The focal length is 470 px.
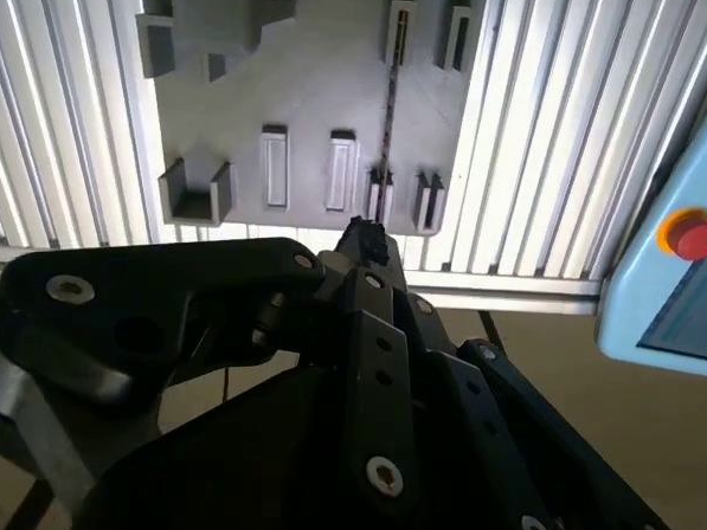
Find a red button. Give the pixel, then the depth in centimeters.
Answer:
(691, 238), 31.7 centimeters

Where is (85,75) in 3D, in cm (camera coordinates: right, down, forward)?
(-17.7, -12.6, 30.9)

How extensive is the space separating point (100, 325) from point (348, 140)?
26.8cm

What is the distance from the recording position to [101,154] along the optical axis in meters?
0.336

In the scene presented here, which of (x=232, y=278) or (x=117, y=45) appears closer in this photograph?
(x=232, y=278)

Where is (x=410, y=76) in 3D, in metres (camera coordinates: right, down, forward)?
(0.037, -0.123, 0.305)

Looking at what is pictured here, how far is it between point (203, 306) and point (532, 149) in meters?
0.308

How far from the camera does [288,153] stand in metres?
0.329

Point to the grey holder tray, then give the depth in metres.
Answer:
(310, 94), 0.310 metres

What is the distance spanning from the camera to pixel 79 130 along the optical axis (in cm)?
33.0

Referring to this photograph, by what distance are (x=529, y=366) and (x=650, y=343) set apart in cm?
109.5

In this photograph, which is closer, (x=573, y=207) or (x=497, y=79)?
(x=497, y=79)

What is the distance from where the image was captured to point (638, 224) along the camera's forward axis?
0.368m

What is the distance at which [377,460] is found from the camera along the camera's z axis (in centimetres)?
6.4

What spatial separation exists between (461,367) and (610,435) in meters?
1.755

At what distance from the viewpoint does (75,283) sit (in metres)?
0.073

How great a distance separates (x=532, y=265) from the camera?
0.386 metres

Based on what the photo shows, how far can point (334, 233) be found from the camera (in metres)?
0.369
